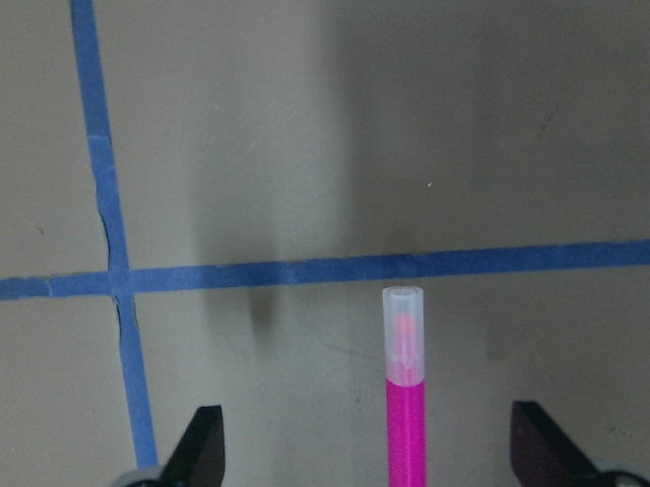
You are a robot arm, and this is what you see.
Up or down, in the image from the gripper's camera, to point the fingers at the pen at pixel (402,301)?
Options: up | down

up

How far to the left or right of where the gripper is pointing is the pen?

1.6 cm to the right.

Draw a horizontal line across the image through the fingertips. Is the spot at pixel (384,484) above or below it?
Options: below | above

below

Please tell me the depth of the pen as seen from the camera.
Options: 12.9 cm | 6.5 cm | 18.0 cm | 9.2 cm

18.0 cm

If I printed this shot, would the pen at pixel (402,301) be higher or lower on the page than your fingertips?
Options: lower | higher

higher

